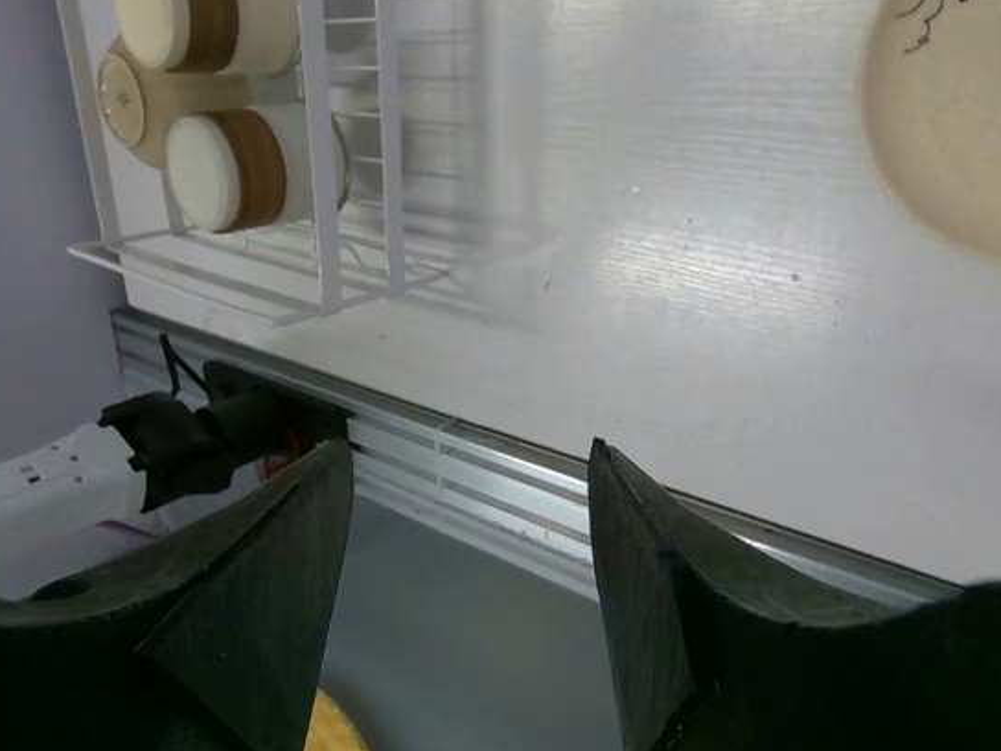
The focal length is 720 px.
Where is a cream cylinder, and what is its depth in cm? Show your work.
Position in the image: (240, 162)
Edges: (232, 111), (246, 226)
Span in pixels = sqrt((246 - 232)^2 + (226 - 111)^2) = 116 px
True span: about 6.4 cm
Depth = focal length * true span / span in pixels = 720 * 6.4 / 116 = 39.7 cm
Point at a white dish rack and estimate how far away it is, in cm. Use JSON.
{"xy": [284, 273], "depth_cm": 60.4}
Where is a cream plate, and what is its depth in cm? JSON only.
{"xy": [963, 102], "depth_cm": 28.5}
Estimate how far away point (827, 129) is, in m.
0.323
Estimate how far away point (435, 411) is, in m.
0.543
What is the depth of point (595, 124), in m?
0.392
